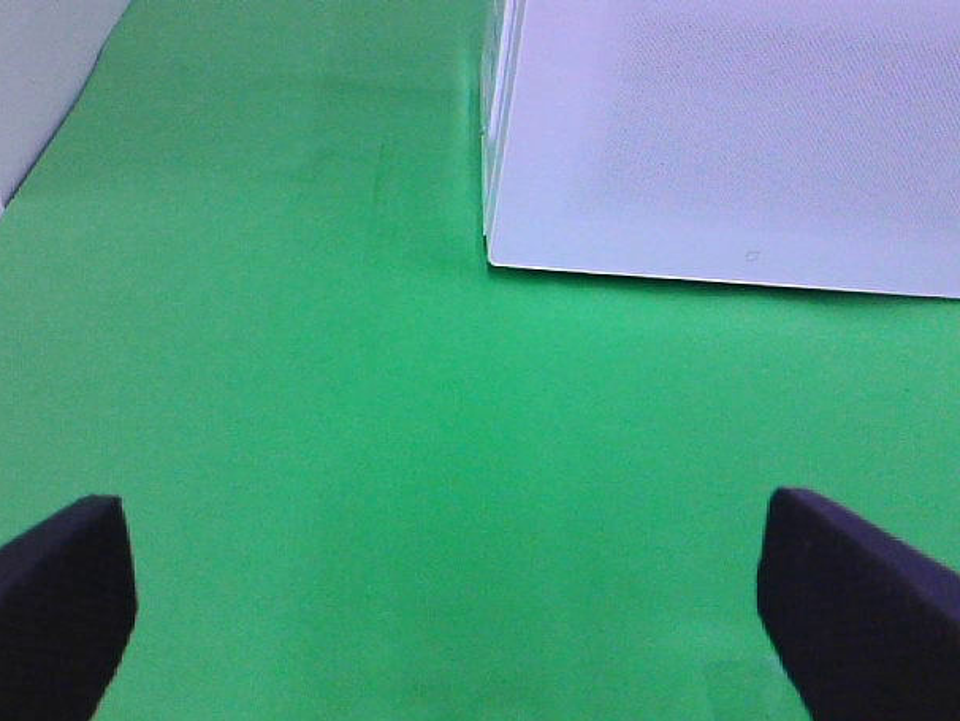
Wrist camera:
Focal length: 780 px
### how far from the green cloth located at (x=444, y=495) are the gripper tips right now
30.9 centimetres.

